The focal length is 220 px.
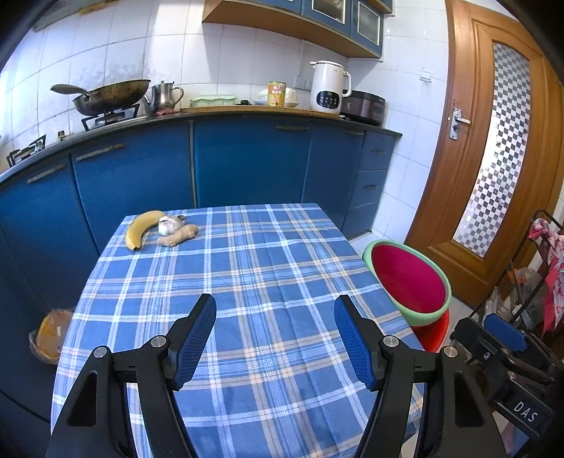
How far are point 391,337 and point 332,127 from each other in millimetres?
952

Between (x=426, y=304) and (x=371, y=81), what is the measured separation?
1.474m

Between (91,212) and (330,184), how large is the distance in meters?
1.014

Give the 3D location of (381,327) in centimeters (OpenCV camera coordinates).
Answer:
(16.1, 13.4, 28.9)

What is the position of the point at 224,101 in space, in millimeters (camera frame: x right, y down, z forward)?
(-259, -684, 885)

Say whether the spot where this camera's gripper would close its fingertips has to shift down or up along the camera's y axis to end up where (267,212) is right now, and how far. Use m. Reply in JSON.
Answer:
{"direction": "up", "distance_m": 0.108}

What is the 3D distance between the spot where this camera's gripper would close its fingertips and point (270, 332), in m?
0.174

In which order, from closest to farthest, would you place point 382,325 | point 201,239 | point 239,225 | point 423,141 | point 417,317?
point 382,325 → point 417,317 → point 201,239 → point 239,225 → point 423,141

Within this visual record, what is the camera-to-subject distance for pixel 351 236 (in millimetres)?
1450

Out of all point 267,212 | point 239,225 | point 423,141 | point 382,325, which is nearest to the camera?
point 382,325

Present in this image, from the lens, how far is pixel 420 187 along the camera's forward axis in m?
1.146

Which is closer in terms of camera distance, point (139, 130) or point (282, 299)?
point (282, 299)

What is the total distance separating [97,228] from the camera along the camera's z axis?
509 millimetres

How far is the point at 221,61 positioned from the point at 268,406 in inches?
51.88

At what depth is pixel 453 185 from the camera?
872mm

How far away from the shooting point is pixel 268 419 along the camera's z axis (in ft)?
0.584

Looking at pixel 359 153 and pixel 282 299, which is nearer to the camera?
pixel 282 299

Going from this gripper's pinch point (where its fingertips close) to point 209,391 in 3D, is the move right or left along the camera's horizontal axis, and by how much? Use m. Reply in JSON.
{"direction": "left", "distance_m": 0.077}

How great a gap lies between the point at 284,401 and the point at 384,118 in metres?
1.583

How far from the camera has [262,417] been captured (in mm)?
180

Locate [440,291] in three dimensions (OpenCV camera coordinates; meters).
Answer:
(0.410, 0.126, 0.423)

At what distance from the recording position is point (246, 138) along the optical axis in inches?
26.12

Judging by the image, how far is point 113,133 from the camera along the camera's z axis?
0.410 m

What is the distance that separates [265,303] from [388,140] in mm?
1294

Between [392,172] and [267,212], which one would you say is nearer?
[267,212]

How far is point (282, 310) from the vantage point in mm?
309

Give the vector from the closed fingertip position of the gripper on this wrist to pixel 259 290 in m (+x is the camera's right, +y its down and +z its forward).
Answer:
(-0.028, 0.045, 0.208)
